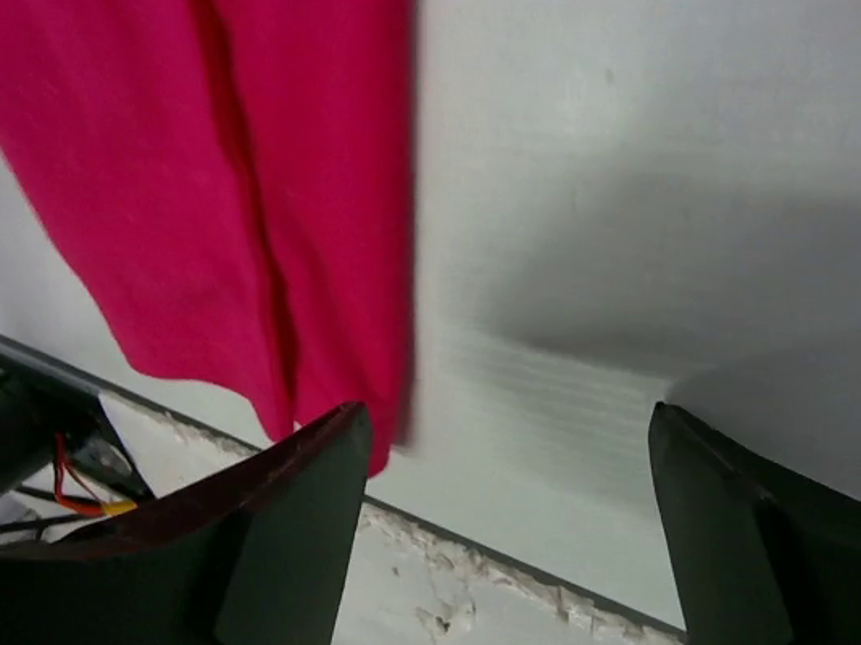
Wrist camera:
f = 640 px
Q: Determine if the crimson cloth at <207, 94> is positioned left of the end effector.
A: Yep.
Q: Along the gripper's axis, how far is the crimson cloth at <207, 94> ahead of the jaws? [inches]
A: 2.7 inches.
